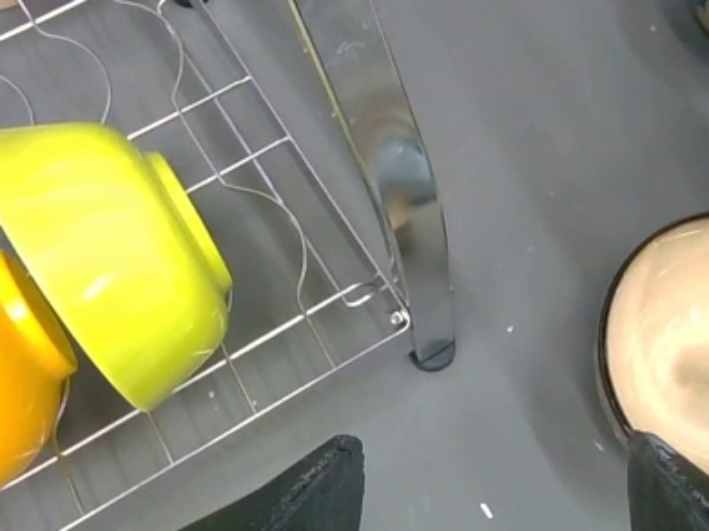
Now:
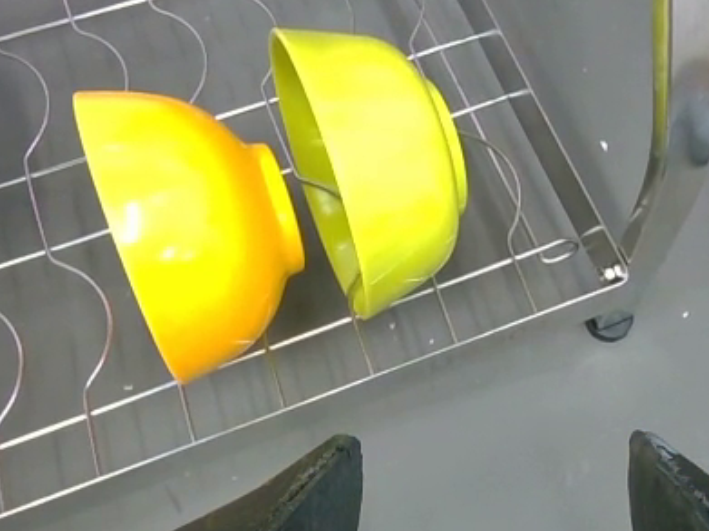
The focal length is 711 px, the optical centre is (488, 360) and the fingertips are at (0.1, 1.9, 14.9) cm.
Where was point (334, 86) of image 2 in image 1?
[26, 193]
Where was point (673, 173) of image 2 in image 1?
[401, 217]
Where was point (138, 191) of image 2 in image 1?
out of view
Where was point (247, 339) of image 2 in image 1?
[27, 452]
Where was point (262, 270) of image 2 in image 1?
[9, 386]
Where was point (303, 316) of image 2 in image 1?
[99, 409]
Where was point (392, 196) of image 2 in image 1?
[121, 298]
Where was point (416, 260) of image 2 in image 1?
[177, 347]
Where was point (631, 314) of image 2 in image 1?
[452, 340]
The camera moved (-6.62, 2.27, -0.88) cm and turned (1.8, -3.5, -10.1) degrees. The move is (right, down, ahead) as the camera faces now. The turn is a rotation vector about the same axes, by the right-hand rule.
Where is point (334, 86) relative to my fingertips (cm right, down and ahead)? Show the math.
In image 1: (26, 193)
Lens distortion: small
With the camera's turn undone = (26, 193) rotated by (-1.8, 3.5, 10.1) degrees = (121, 151)
Shift in x = 121 - 334 = -213 px
Pixels from centre = 121 - 488 = -367 px
Depth = (focal length × move right - pixels from centre × move ahead) / shift = (711 × (-6.62) - (-367) × (-0.88)) / (-213) = (-4706.82 - 322.96) / (-213) = -5029.78 / (-213) = 23.6 cm
Right of the camera = (x - centre x) × depth / focal length = (334 - 488) × 23.6 / 711 = -5.1 cm
Down from the camera = (y - centre y) × depth / focal length = (86 - 360) × 23.6 / 711 = -9.1 cm
From the fingertips = (right, down, depth) - fingertips = (-5.1, -9.1, 23.6) - (0.1, 1.9, 14.9) = (-5.2, -11.0, 8.7) cm
Between the fingers? no
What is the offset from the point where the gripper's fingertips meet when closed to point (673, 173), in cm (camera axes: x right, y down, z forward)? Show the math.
In image 1: (401, 217)
Lens distortion: small
With the camera's turn undone = (401, 217) rotated by (-1.8, 3.5, 10.1) degrees = (469, 232)
Shift in x = 469 - 673 = -204 px
Pixels from centre = 469 - 488 = -19 px
Depth = (focal length × move right - pixels from centre × move ahead) / shift = (711 × (-6.62) - (-19) × (-0.88)) / (-204) = (-4706.82 - 16.72) / (-204) = -4723.54 / (-204) = 23.2 cm
Right of the camera = (x - centre x) × depth / focal length = (673 - 488) × 23.2 / 711 = 6.0 cm
Down from the camera = (y - centre y) × depth / focal length = (173 - 360) × 23.2 / 711 = -6.1 cm
From the fingertips = (right, down, depth) - fingertips = (6.0, -6.1, 23.2) - (0.1, 1.9, 14.9) = (5.9, -8.0, 8.3) cm
Between the fingers? no
